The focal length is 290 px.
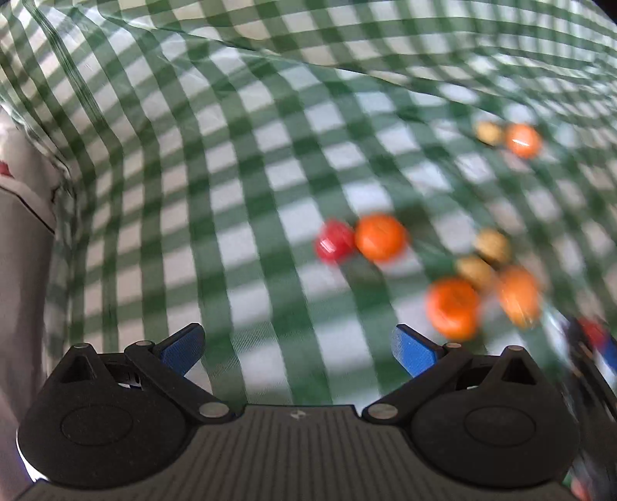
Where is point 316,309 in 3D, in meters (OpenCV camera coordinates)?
(0.011, 0.039, 0.208)

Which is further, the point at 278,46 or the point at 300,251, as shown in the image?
the point at 278,46

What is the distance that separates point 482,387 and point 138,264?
0.953 ft

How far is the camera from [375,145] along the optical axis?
26.4 cm

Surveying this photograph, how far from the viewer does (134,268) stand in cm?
25.5

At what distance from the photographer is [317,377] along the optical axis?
0.184 meters

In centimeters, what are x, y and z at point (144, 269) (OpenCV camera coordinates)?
(-15.3, 1.3, 25.3)

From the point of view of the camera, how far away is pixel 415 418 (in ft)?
0.182

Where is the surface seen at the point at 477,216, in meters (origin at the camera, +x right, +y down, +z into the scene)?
(0.151, -0.034, 0.211)

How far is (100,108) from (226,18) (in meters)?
0.207

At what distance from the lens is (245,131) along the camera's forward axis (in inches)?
11.75

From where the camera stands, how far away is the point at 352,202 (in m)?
0.240

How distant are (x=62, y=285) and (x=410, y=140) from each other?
42.0 cm

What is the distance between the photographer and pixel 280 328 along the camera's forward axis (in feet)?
0.677

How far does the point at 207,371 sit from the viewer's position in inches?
7.84

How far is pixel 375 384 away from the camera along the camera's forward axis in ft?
0.573

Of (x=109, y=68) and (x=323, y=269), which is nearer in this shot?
(x=323, y=269)

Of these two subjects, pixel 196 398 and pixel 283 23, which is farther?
pixel 283 23

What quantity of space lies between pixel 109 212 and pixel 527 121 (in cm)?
52.0

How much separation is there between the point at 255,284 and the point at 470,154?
242 millimetres

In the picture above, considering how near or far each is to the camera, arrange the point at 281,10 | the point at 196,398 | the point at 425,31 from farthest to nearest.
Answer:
1. the point at 425,31
2. the point at 281,10
3. the point at 196,398

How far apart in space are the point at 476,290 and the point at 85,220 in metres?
0.439

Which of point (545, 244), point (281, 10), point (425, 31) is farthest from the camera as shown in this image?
point (425, 31)
